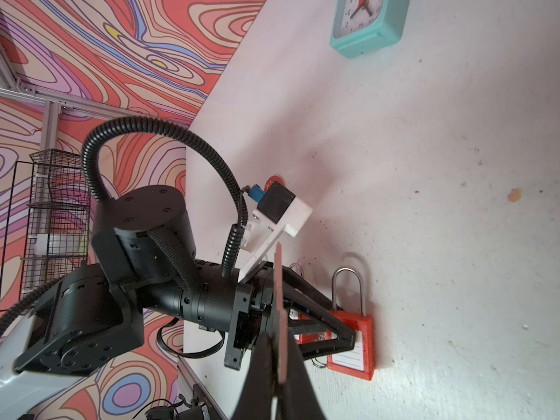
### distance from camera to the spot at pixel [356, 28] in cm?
It's about 21.6 cm away.

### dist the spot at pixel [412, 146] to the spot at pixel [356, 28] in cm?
I get 11.4 cm.

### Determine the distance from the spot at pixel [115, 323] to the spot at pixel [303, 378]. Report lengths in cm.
About 19.9 cm, straight-line.

